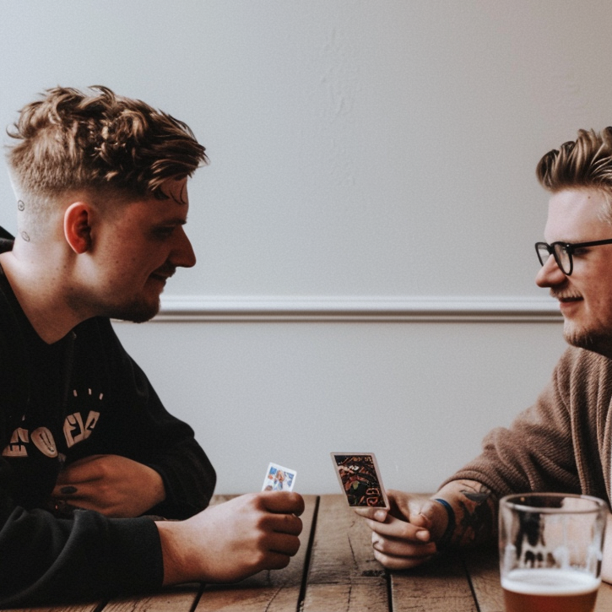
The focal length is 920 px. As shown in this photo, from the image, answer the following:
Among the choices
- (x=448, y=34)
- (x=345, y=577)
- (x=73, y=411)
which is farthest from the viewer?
(x=448, y=34)

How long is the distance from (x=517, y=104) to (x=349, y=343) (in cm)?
97

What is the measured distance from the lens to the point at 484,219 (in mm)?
3044

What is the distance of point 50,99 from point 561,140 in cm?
186

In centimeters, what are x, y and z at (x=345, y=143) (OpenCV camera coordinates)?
(13, -54, 306)

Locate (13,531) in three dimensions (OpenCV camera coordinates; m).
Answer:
(-0.41, 0.32, 1.30)

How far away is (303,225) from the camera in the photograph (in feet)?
10.1

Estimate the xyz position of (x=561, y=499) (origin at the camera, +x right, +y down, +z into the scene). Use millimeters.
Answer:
(283, 214, 1000)

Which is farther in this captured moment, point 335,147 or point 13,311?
point 335,147

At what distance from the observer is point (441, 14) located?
9.94ft

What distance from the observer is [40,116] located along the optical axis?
68.2 inches

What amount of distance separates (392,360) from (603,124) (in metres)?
1.05

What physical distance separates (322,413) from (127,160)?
1580 mm

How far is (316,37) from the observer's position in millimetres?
3051

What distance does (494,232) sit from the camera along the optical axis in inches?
120

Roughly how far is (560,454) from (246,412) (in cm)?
140

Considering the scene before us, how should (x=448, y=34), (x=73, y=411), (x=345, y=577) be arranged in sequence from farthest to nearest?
(x=448, y=34), (x=73, y=411), (x=345, y=577)

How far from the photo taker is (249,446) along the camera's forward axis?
3.10m

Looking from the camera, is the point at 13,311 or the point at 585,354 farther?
the point at 585,354

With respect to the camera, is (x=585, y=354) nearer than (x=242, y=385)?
Yes

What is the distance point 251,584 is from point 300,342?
1.69 metres

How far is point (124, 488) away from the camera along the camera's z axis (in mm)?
1736

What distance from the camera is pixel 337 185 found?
306cm
